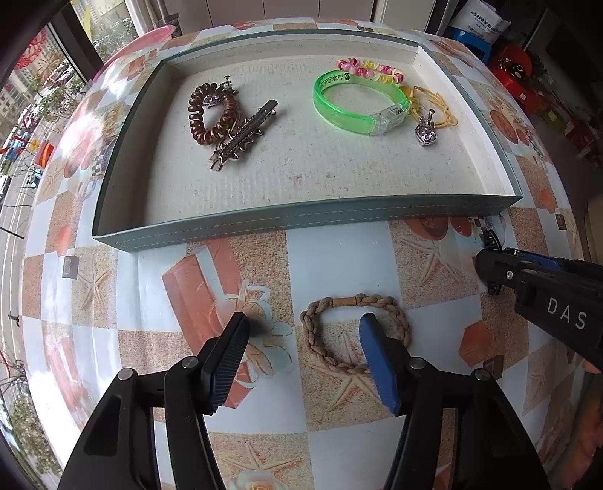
The estimated depth of the spot at (414, 197) from the camera is 10.4 centimetres.
The vector from the heart pendant located at (426, 132) to the spot at (414, 197) has a length of 8.8 centimetres.
Taking depth into account, the shallow grey-green tray located at (302, 222) and the silver hair clip located at (245, 134) are 7.6 centimetres apart.
From where the picture was taken, the heart pendant located at (426, 132) is about 14.3 centimetres away.
